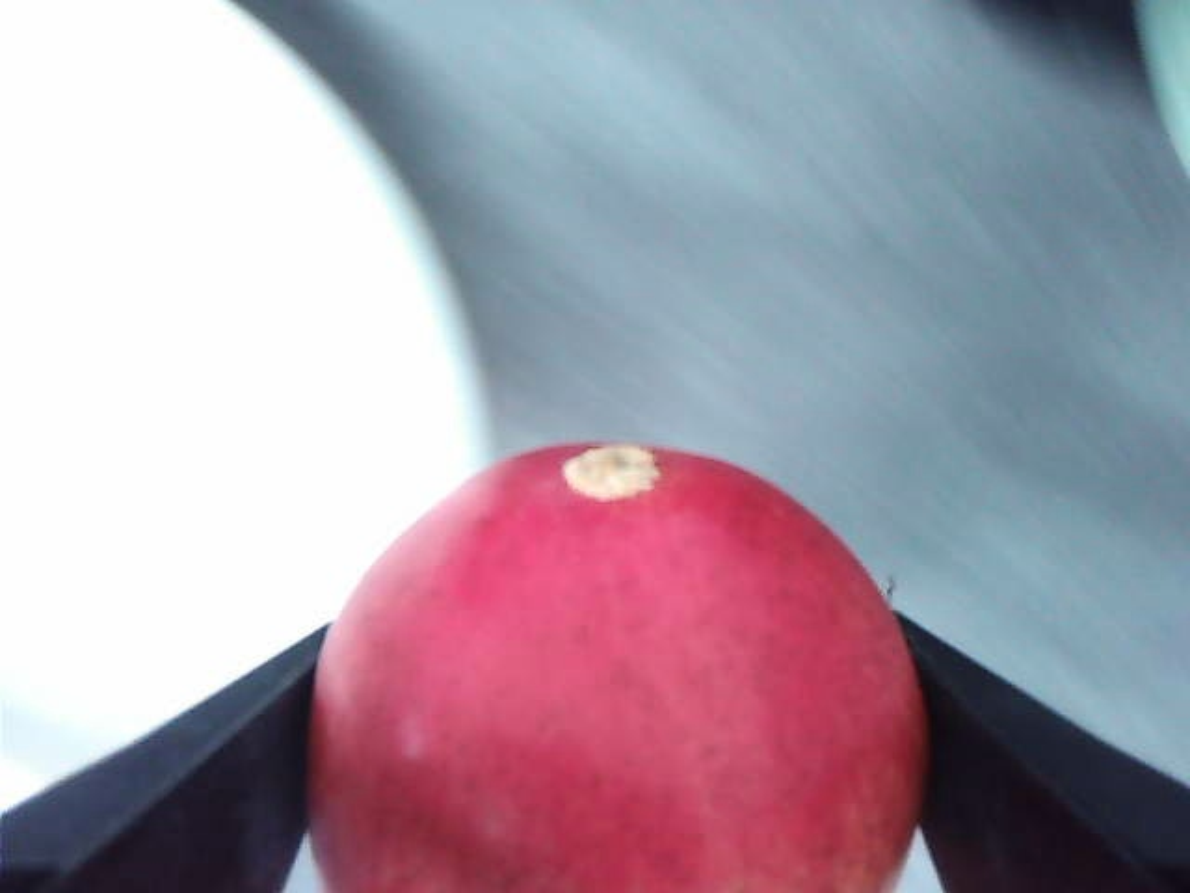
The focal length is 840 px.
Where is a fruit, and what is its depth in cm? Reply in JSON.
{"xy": [618, 674], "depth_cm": 7.9}
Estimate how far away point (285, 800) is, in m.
0.083
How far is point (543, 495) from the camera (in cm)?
9.5
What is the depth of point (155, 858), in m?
0.066
